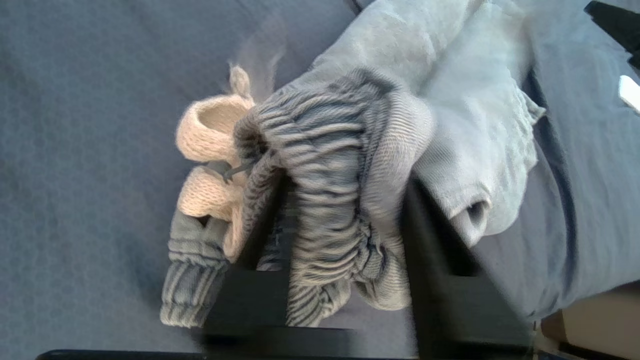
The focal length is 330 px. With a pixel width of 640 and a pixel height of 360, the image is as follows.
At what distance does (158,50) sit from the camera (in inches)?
8.84

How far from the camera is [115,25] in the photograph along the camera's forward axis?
21.2 cm

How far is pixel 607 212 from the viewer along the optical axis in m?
0.562

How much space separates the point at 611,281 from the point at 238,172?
0.766m

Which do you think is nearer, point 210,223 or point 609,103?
point 210,223

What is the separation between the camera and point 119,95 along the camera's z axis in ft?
0.683

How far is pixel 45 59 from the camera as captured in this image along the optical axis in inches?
7.52

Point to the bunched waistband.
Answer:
(330, 200)

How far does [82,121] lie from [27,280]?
0.313ft

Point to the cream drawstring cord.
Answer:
(210,150)

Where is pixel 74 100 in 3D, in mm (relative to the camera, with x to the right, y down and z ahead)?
(-148, -50, 196)

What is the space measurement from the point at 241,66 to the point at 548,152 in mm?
456

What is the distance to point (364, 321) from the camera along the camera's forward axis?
1.015 feet

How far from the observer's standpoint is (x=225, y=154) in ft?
0.543

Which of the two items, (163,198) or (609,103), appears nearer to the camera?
(163,198)

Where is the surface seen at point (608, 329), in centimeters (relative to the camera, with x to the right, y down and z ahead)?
(105.4, 53.1, 118.3)

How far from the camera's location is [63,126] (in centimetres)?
19.2

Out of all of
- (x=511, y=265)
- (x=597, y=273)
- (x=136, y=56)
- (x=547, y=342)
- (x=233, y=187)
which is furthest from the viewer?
(x=547, y=342)

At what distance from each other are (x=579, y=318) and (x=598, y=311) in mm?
78
